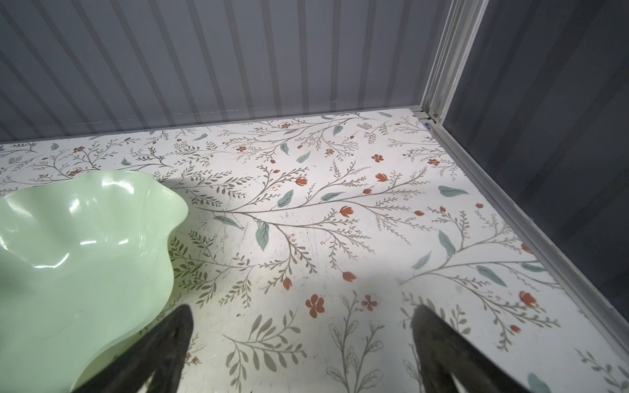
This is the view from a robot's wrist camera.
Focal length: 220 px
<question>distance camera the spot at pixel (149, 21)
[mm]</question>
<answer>351 mm</answer>
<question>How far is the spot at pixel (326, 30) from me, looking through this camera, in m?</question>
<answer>0.37 m</answer>
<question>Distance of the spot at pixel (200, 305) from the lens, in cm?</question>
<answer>20 cm</answer>
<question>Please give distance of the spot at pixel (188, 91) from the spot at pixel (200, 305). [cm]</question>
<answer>38 cm</answer>
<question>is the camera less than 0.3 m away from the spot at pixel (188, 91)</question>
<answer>no</answer>
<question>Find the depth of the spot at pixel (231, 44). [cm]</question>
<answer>38 cm</answer>
